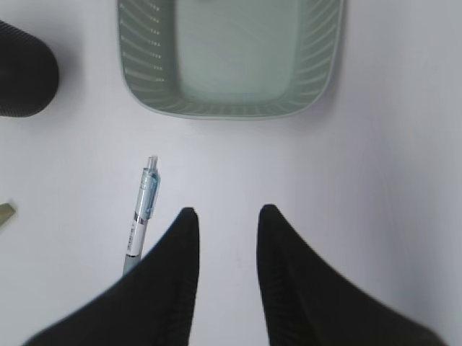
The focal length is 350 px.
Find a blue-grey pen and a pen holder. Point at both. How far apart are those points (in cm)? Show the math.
Blue-grey pen: pixel (149, 178), depth ≈ 32.7 cm
Pen holder: pixel (29, 73), depth ≈ 28.6 cm
Offset in the image plane ≈ 12.2 cm
Depth offset = 32.7 - 28.6 = 4.1 cm
Total distance = √(offset in the image plane² + depth offset²) = √(12.2² + 4.1²) = 12.9 cm
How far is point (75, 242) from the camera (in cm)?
34.3
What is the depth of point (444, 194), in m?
0.33
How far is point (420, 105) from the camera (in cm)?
32.2
